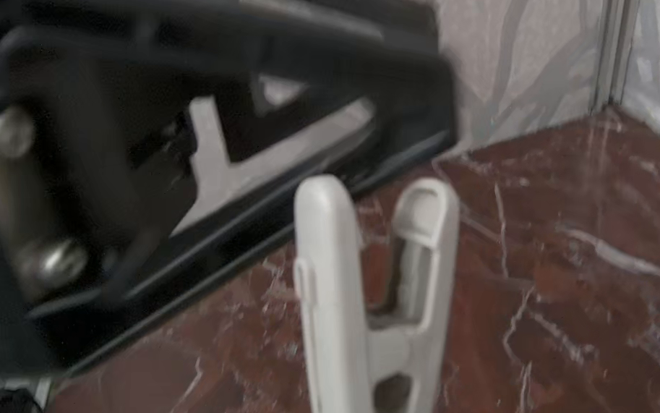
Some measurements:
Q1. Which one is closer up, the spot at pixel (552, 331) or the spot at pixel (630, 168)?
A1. the spot at pixel (552, 331)

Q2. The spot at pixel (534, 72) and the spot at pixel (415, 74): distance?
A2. 65.9 cm

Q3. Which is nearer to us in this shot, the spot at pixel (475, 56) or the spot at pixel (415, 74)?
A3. the spot at pixel (415, 74)

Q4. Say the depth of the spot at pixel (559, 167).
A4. 55.9 cm

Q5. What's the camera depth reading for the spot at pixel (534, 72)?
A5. 65.6 cm

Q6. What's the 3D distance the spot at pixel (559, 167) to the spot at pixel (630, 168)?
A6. 7.5 cm

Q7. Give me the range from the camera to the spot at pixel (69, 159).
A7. 8.3 cm

